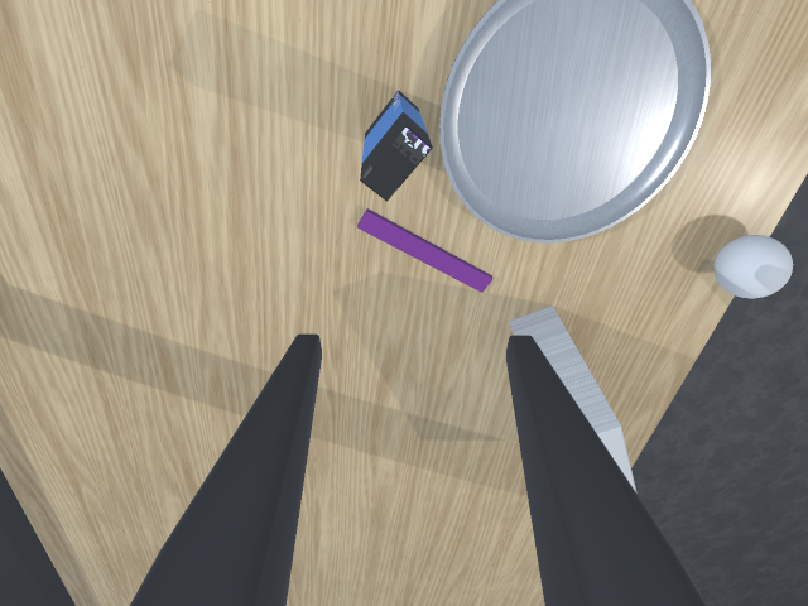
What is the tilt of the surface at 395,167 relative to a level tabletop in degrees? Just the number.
0
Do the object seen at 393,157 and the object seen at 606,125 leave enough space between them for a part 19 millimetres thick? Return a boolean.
false
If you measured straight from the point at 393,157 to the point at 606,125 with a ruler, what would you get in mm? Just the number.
155
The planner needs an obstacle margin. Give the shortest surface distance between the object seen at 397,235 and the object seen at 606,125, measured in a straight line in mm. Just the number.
34
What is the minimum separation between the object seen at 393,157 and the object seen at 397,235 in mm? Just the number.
39
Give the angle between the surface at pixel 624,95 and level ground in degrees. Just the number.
0
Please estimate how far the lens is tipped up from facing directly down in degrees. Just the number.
33
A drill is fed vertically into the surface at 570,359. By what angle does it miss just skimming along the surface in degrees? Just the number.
0
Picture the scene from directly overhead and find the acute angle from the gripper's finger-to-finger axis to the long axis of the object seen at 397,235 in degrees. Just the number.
31
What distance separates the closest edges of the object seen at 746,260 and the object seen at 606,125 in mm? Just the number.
71
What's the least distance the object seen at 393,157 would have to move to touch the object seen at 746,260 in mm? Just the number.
226
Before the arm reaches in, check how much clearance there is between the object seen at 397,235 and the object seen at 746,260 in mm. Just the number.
151
